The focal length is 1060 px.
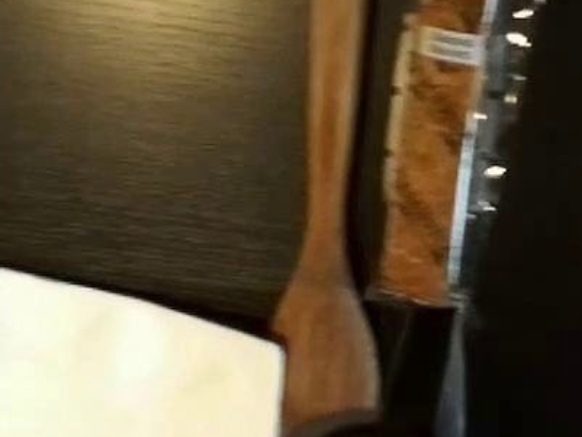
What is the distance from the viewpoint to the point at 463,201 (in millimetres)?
384

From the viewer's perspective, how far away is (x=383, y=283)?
40.6 centimetres

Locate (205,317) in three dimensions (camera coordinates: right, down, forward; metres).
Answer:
(-0.032, 0.039, 0.441)

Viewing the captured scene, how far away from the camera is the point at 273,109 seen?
405mm

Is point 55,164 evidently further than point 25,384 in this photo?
No

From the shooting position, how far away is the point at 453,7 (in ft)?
1.18

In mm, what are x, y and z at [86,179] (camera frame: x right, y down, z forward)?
(-74, -15, 433)

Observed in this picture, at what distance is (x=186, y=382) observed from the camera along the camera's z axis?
17.77 inches

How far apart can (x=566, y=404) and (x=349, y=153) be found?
13.3 centimetres

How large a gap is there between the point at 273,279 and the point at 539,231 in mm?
106

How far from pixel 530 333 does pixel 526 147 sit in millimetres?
76

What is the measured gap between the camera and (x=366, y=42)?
38.7cm

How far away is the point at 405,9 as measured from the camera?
0.38 meters

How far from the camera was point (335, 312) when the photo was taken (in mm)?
421

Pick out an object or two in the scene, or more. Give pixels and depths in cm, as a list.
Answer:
- wrapped snack bar (441, 131): 37.4 cm

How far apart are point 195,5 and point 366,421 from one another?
0.30 metres

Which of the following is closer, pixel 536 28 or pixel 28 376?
pixel 536 28

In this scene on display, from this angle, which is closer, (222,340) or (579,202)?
(579,202)
